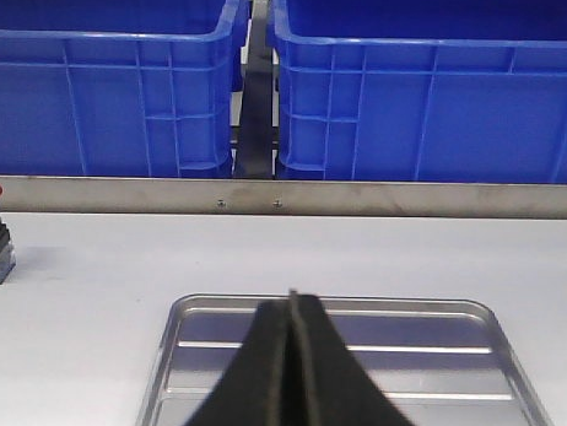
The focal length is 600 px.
range the surface at <77, 68> to the surface at <464, 330> ... 392 mm
distance camera to the surface at <443, 254> ... 544 mm
camera range to the surface at <31, 230> ... 569 mm
range to the surface at <42, 394> ... 381 mm
Euclidean the surface at <281, 49>–the surface at <561, 264> ... 309 mm
